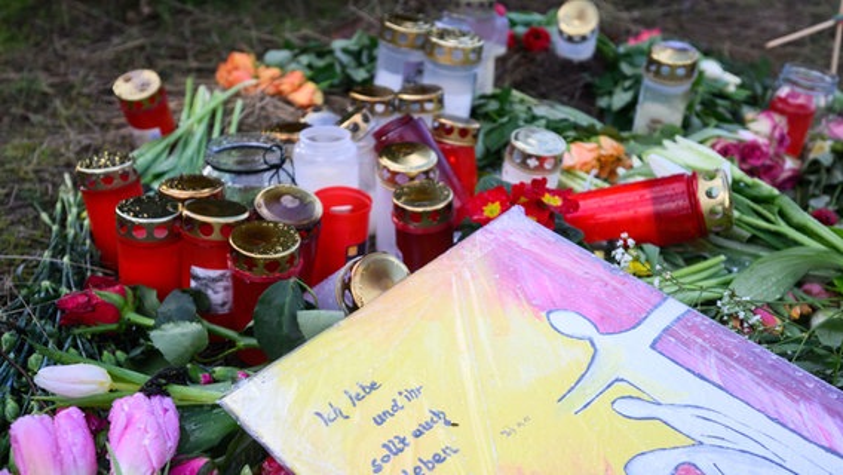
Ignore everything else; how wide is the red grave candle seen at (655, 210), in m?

0.063 m

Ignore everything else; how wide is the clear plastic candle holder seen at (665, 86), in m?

0.057 m

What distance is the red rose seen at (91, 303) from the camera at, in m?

1.015 m

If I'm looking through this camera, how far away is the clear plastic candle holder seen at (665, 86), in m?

1.471 m

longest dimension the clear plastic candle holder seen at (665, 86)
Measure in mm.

114 mm

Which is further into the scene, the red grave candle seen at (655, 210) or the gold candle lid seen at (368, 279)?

the red grave candle

